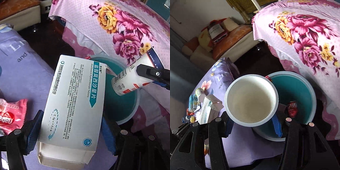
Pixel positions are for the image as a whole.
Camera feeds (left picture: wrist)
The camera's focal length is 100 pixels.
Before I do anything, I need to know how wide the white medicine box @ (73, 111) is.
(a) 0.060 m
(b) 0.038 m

(a) 0.060 m

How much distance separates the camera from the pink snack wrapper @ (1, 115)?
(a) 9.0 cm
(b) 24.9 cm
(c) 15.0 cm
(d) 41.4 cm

(c) 15.0 cm

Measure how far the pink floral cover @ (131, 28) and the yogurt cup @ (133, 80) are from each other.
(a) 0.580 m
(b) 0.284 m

(b) 0.284 m

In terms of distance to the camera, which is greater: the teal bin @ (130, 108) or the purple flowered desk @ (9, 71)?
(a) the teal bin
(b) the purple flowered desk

(a) the teal bin

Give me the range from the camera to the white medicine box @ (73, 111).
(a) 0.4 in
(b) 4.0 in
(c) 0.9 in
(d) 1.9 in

(b) 4.0 in

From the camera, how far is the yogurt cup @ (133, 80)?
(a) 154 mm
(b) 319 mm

(a) 154 mm

